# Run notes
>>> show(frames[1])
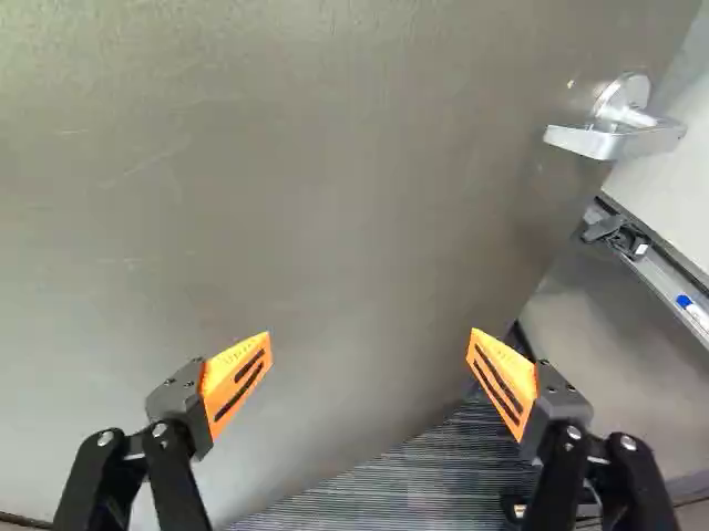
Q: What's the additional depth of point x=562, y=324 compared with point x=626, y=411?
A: around 30.0cm
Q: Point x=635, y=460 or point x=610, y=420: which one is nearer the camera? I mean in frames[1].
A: point x=635, y=460
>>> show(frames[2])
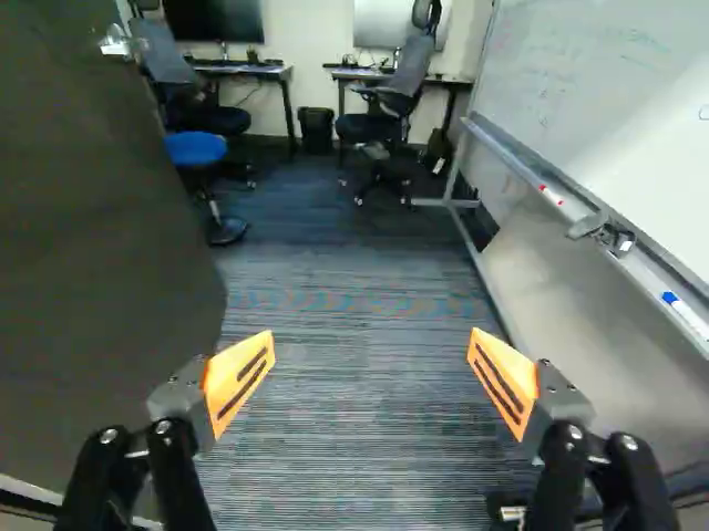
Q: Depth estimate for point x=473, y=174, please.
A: around 224.6cm
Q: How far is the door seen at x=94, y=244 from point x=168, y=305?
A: around 30.1cm
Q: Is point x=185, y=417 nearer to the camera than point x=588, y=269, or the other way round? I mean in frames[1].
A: point x=185, y=417
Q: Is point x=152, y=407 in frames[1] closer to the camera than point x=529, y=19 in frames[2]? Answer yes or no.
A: yes
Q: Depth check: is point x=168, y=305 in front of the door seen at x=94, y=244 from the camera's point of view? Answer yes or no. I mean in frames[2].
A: no
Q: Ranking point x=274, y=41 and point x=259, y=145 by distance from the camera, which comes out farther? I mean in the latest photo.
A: point x=259, y=145
